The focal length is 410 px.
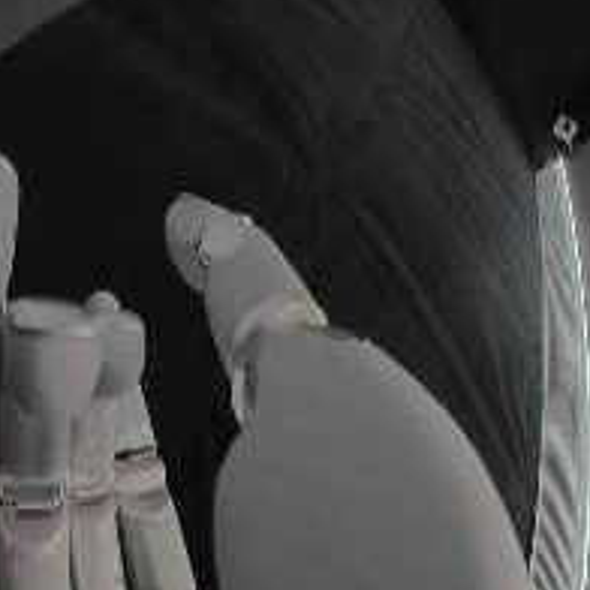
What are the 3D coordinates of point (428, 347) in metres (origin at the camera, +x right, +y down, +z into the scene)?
(0.350, 0.100, 1.048)

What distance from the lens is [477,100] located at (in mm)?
2112

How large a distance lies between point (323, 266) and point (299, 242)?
68 millimetres

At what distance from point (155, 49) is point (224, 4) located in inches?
11.93

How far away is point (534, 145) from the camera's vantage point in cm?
270.3

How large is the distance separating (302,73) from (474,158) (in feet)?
3.33

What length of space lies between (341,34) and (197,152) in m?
0.83

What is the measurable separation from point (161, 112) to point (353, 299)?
507mm

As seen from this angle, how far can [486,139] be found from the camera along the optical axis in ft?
6.52

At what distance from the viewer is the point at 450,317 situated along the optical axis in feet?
3.83

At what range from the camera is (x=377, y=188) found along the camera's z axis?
113.4 centimetres

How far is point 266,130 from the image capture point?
917 mm

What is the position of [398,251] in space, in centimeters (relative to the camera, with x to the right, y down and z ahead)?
(27.8, -9.6, 109.8)

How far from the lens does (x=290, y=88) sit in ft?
3.39

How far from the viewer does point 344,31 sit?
135.5 centimetres

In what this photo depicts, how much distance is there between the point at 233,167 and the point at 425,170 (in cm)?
81.2

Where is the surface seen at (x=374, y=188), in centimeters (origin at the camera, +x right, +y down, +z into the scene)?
(22.1, -23.5, 112.5)

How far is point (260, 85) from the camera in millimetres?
959

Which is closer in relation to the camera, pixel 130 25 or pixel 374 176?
pixel 130 25
